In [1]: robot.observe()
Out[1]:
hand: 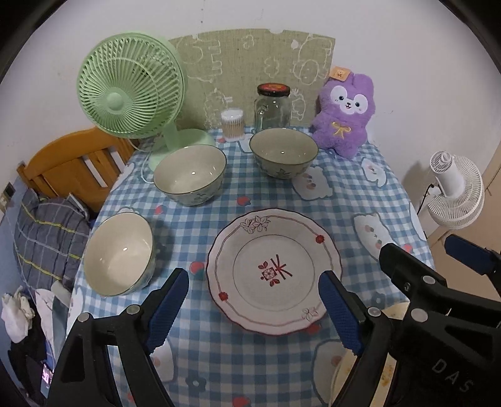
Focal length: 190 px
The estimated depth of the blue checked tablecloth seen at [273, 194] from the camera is 34.5 centimetres.
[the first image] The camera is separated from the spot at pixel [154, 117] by 25.0 centimetres.
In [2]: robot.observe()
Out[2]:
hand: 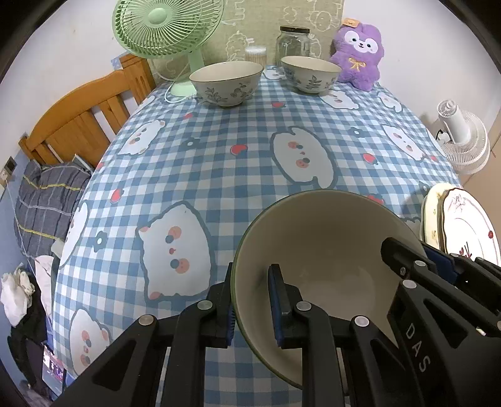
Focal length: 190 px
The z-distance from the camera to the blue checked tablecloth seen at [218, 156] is 23.4 centimetres.
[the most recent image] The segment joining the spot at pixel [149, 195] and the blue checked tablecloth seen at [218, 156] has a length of 10.0 centimetres.
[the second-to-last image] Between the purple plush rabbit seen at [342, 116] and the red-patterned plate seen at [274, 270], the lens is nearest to the red-patterned plate.
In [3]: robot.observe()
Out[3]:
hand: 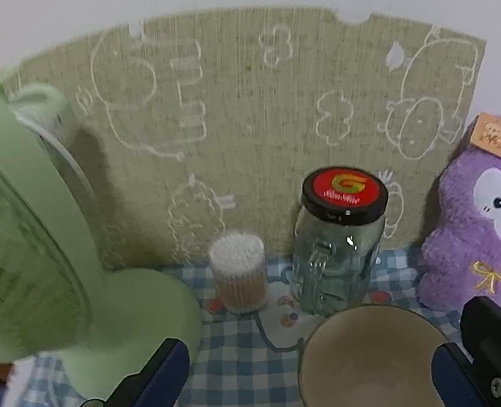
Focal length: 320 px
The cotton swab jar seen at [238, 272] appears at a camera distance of 28.5 centimetres.
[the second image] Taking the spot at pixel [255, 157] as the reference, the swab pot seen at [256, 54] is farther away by 10.8 centimetres.
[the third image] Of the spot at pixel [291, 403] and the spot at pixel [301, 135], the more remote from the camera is the spot at pixel [301, 135].
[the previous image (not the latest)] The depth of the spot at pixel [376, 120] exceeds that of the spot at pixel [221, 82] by 5.3 centimetres.
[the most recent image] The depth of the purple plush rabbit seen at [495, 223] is 23.4 centimetres.
